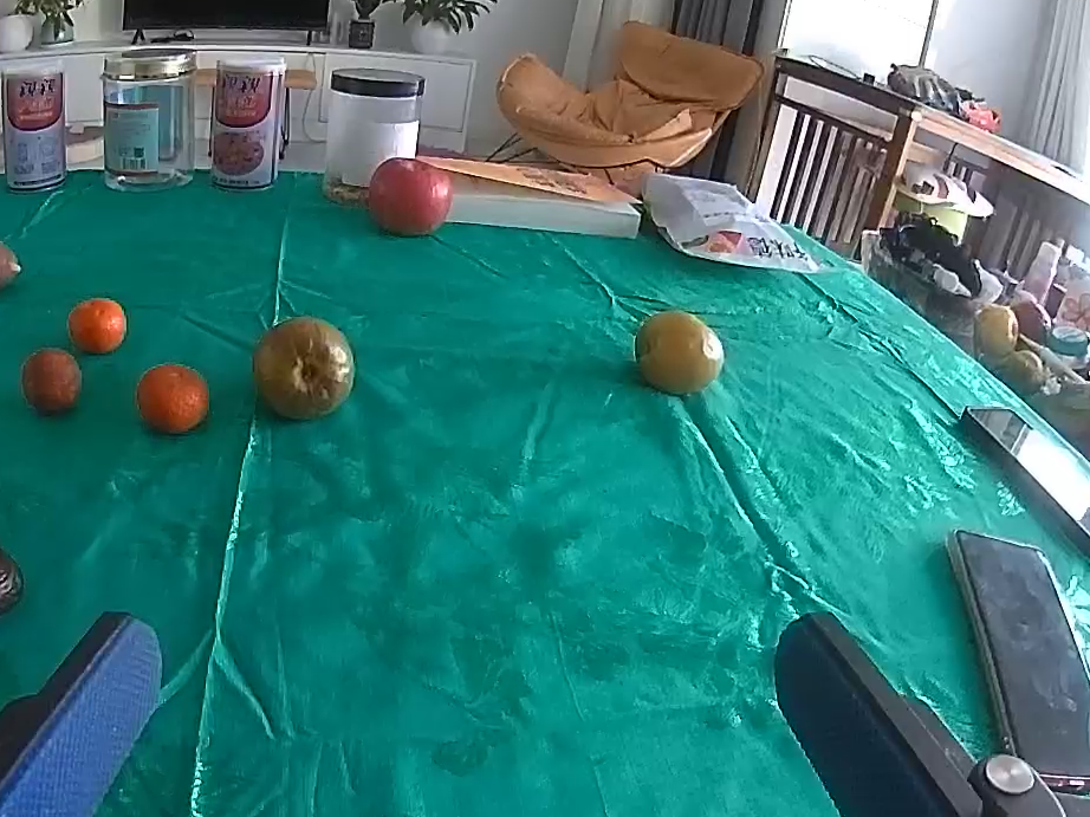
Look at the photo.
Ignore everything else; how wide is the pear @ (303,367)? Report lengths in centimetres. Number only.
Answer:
4.7
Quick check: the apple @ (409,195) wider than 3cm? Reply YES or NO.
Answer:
YES
